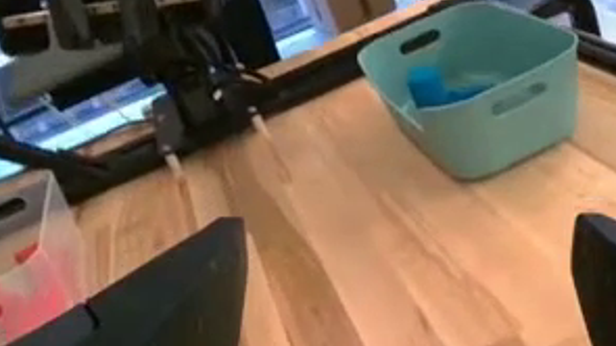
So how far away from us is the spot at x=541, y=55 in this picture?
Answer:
approx. 58.8 cm
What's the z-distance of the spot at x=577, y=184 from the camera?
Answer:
approx. 49.7 cm
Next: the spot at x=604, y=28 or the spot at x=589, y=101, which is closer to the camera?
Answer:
the spot at x=589, y=101
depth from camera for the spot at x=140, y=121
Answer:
approx. 96.3 cm
